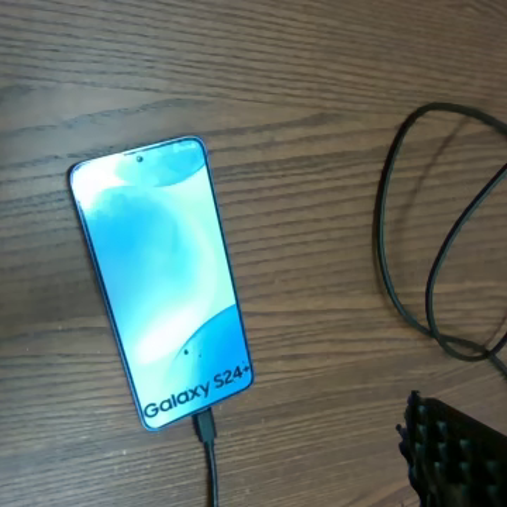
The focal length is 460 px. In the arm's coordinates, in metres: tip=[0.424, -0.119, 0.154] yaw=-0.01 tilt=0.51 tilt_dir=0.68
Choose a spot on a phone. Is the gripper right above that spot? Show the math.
Phone: at (142, 188)
Where the gripper would land: (69, 277)
Gap right in the image ≈ 0.038 m
Gap up in the image ≈ 0.047 m
Image right, in the arm's axes = (cos(yaw), sin(yaw)) = (cos(-0.01), sin(-0.01)) = (1.000, -0.010)
Image up, in the arm's axes = (-sin(yaw), cos(yaw)) = (0.010, 1.000)
Move = gap right * image right + gap up * image up = 0.038 * (1.000, -0.010) + 0.047 * (0.010, 1.000) = (0.038, 0.047) m
Goal = tip + move = (0.424, -0.119) + (0.038, 0.047) = (0.462, -0.072) m
Distance to move = sqrt(0.038^2 + 0.047^2) = 0.060 m
Lined up (within 0.02 m)? 0.060 >= 0.02, so no
